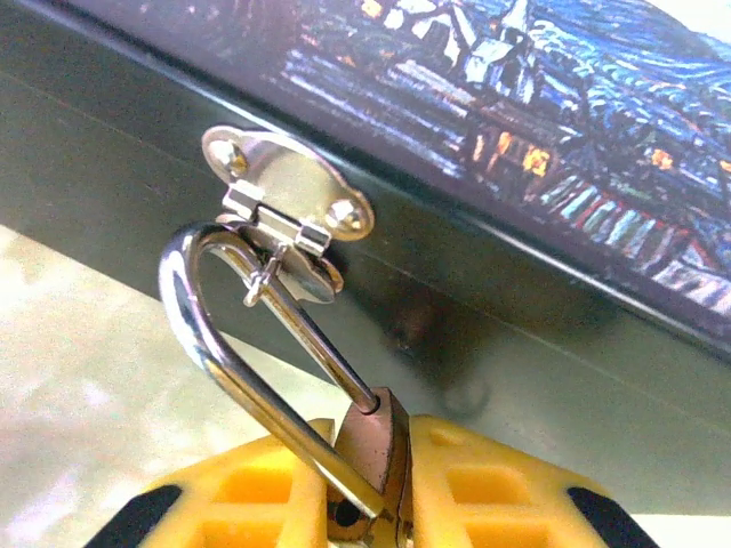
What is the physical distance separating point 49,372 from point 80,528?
3.6 centimetres

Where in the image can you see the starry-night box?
(548, 103)

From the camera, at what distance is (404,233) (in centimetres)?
6.5

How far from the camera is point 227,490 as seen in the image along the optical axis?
6.5cm

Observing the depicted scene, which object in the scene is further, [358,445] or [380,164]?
[358,445]

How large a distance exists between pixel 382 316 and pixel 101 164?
5.8cm

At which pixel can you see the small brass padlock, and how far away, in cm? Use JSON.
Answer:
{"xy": [383, 440], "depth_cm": 8.1}

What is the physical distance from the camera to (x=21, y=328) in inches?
4.31

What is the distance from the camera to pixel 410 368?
101mm

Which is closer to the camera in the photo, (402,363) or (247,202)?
(247,202)

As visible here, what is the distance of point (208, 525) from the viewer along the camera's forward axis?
0.057 metres

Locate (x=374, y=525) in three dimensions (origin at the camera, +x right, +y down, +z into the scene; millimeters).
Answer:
(1, 41, 72)

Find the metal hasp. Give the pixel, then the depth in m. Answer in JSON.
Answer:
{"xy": [286, 194], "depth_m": 0.065}

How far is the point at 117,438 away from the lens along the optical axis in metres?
0.105

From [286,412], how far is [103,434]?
7.0cm

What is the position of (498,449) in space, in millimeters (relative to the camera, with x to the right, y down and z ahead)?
(22, 30, 75)

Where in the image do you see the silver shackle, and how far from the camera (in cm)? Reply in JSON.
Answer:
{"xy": [189, 308], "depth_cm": 5.3}

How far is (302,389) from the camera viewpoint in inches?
4.78

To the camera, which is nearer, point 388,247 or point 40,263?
point 388,247

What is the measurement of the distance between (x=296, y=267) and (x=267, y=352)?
0.178 ft

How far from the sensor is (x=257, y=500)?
2.83 inches
